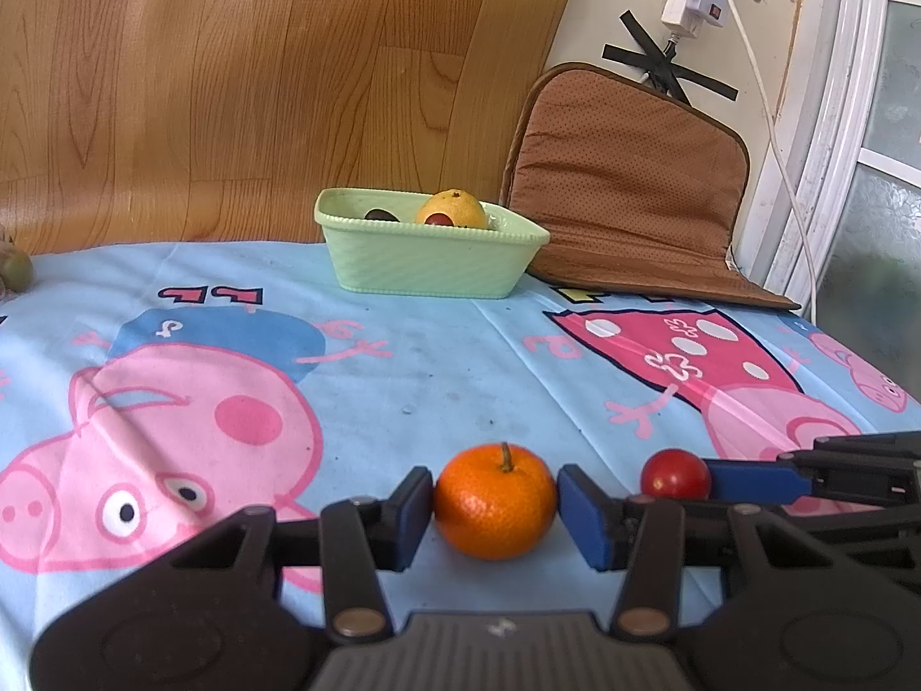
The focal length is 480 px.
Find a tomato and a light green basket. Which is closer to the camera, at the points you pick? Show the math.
Tomato: at (677, 474), depth ≈ 17.5 cm
Light green basket: at (376, 255), depth ≈ 30.3 cm
Depths: 17.5 < 30.3
Closer to the camera: tomato
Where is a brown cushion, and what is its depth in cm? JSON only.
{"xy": [635, 182], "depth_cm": 53.6}
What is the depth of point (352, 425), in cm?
19.9
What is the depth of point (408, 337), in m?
0.276
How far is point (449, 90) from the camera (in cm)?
42.6
